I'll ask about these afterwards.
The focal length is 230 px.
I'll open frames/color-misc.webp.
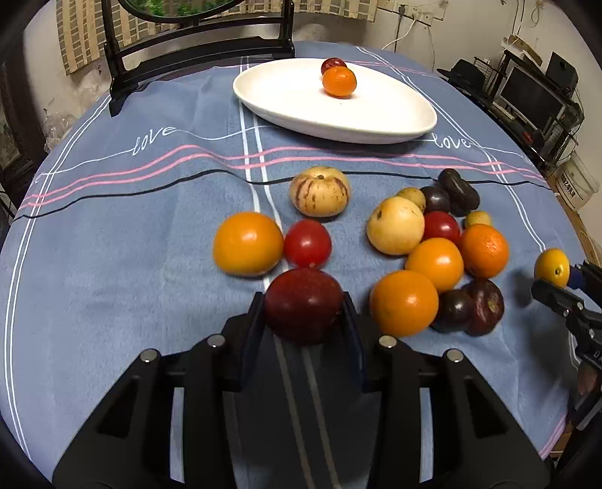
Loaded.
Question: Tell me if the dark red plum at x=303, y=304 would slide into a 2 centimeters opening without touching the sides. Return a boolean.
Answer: False

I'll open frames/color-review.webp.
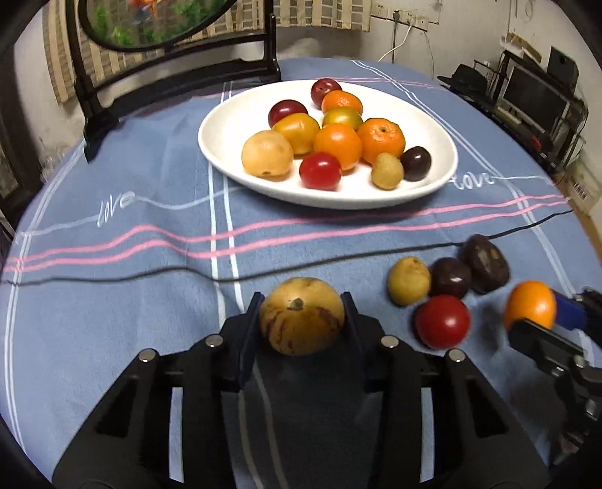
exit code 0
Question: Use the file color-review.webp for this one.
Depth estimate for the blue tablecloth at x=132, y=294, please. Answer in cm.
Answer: The camera sees the blue tablecloth at x=132, y=294 at a depth of 12.2 centimeters.

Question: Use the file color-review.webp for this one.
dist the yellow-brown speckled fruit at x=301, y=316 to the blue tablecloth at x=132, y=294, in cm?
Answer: As the crow flies, the yellow-brown speckled fruit at x=301, y=316 to the blue tablecloth at x=132, y=294 is 11.8 centimeters.

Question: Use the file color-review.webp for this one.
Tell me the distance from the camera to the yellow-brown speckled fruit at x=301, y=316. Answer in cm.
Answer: The z-distance from the camera to the yellow-brown speckled fruit at x=301, y=316 is 9.4 centimeters.

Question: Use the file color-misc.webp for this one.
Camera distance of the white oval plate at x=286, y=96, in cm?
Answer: From the lens, the white oval plate at x=286, y=96 is about 25.4 centimeters away.

